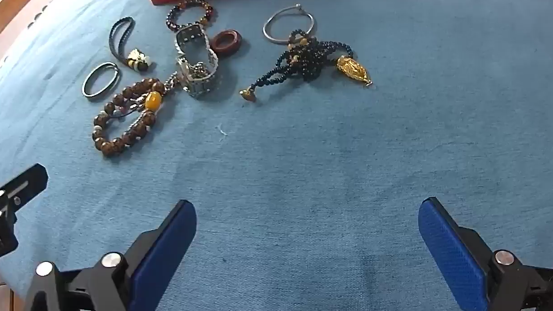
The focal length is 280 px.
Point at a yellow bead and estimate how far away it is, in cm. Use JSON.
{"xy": [153, 100], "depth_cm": 19.5}
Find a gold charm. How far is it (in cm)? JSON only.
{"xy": [348, 65], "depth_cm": 20.3}
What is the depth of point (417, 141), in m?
0.171
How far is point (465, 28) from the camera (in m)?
0.238
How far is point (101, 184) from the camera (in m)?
0.166
